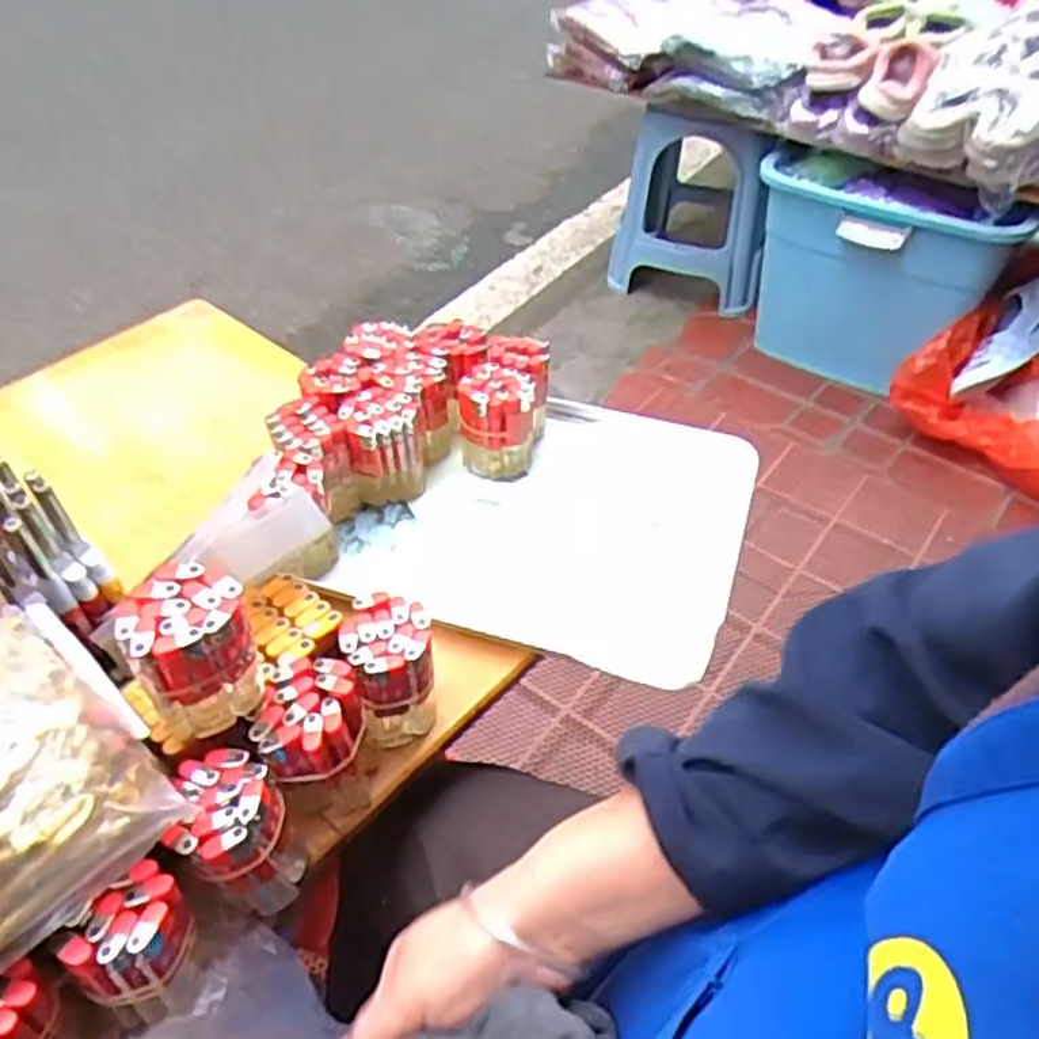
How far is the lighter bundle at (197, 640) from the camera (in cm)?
44.6
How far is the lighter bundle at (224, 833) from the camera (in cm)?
46.1
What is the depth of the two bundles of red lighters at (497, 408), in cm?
71.7
